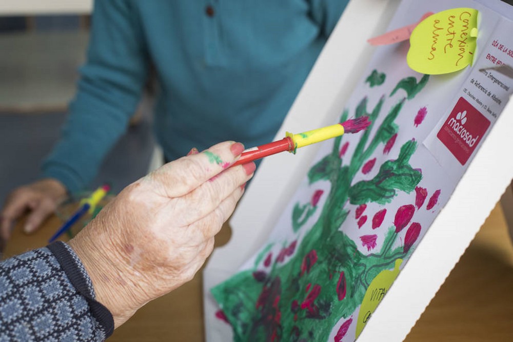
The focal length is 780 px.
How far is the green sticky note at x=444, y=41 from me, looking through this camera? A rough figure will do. 24 inches or so.
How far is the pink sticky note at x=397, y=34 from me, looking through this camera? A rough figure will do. 27 inches or so.
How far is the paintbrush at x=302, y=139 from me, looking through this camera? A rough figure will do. 25 inches or so.
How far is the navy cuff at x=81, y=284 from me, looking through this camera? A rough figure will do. 23 inches or so.
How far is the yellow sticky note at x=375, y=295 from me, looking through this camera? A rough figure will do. 22 inches or so.
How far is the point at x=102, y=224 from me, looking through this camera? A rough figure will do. 24 inches or so.
